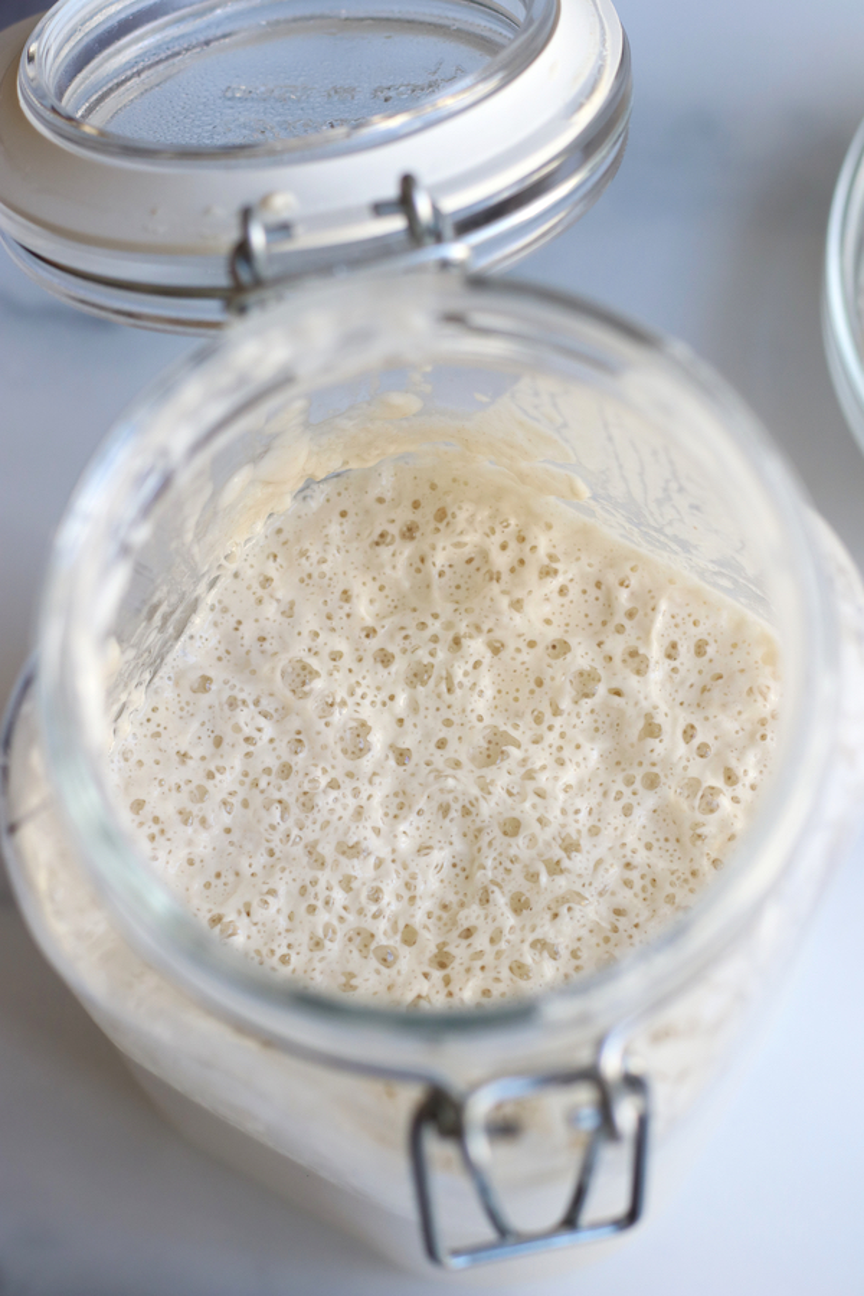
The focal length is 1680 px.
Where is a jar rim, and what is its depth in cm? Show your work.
Position in the image: (401, 1023)
Edges: (61, 798), (833, 614)
Size in the image = sqrt((833 - 61)^2 + (798 - 614)^2) = 794 px
Actual size: about 9.6 cm
Distance from the camera = focal length * actual size / size in the image = 1680 * 9.6 / 794 = 20.3 cm
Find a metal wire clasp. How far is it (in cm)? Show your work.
Position in the image: (474, 1141)
Edges: (416, 1195), (647, 1118)
Size in the image = sqrt((647 - 416)^2 + (1195 - 1118)^2) = 243 px
Actual size: about 2.8 cm
Distance from the camera = focal length * actual size / size in the image = 1680 * 2.8 / 243 = 19.4 cm
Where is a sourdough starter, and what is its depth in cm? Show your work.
Position in the image: (447, 740)
Edges: (113, 769), (775, 706)
Size in the image = sqrt((775 - 113)^2 + (769 - 706)^2) = 665 px
Actual size: about 10.9 cm
Distance from the camera = focal length * actual size / size in the image = 1680 * 10.9 / 665 = 27.5 cm
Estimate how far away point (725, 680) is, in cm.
27.6
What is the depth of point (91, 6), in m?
0.325
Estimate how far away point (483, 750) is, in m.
0.277
